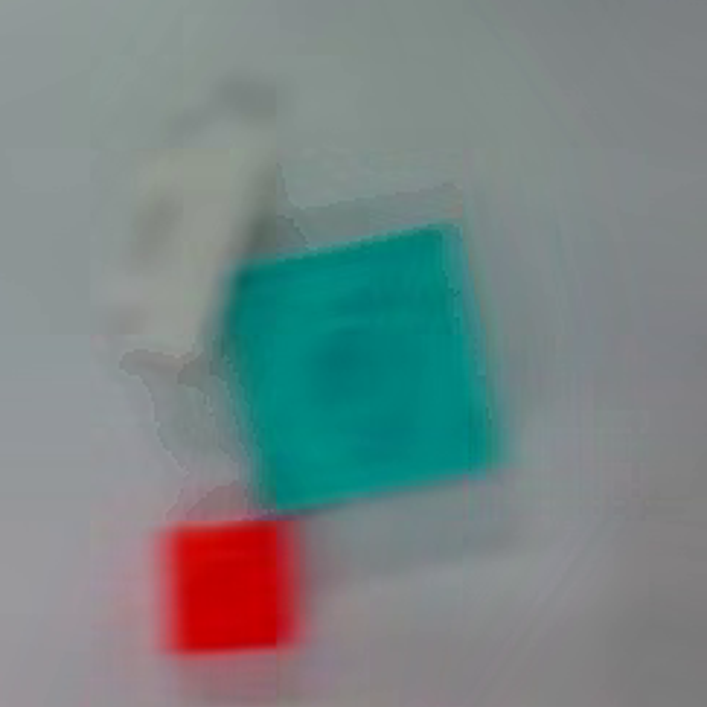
Does nudging the white block located at 187,231 toward the left edge of the picture mean closing in on the teal block located at 356,365 sideways?
[A] no [B] yes
Answer: A
If this photo were cut into a left photo and a right photo, which one, left or right, would the white block located at 187,231 mostly be missing from?
[A] right [B] left
Answer: A
If this photo were rotated a quarter turn counterclockwise, would the teal block located at 356,365 end up above or below the small red block located at 228,592?
[A] above [B] below
Answer: A
